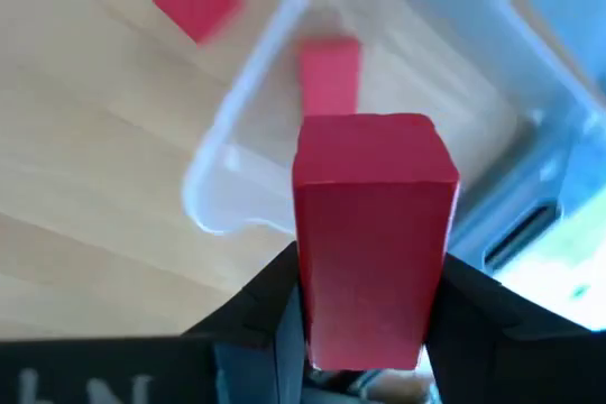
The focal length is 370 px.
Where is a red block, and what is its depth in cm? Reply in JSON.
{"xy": [330, 70], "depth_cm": 18.8}
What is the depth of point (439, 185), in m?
0.065
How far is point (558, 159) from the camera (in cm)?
25.3
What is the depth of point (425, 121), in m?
0.084
